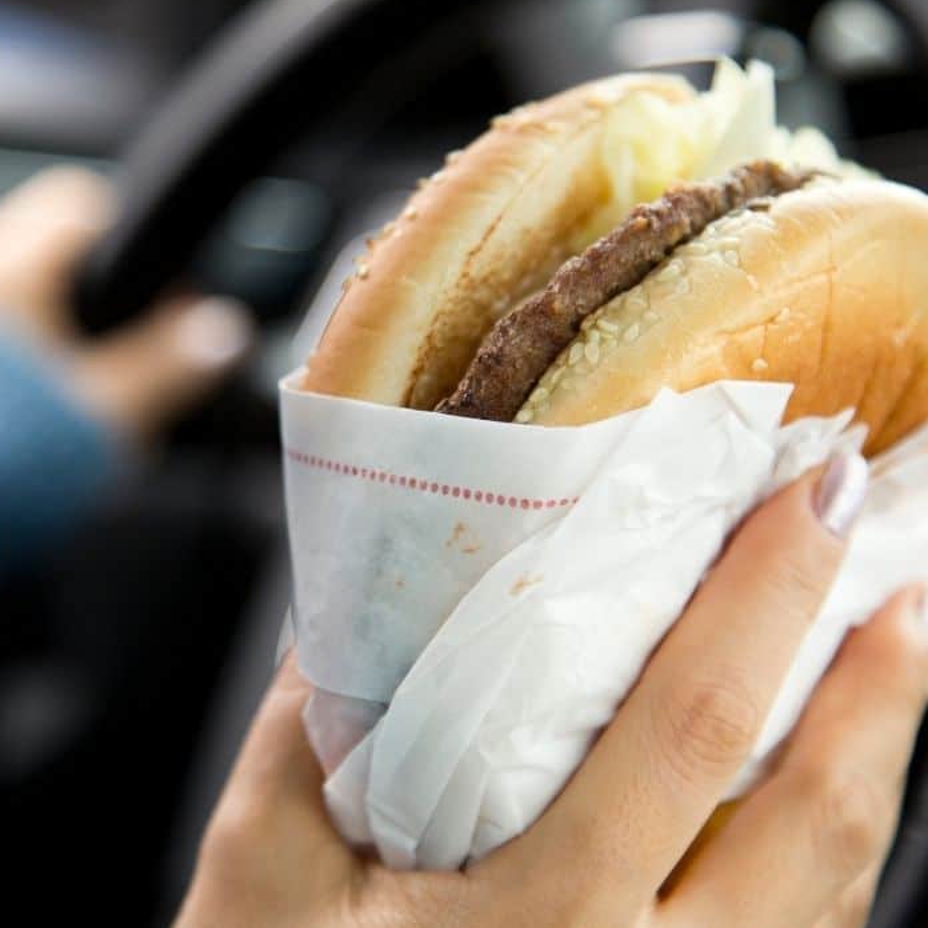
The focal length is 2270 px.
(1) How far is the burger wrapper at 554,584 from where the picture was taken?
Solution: 35.5 cm.
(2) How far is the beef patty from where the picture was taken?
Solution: 35.8 cm.
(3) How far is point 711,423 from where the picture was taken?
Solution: 35.7 cm.
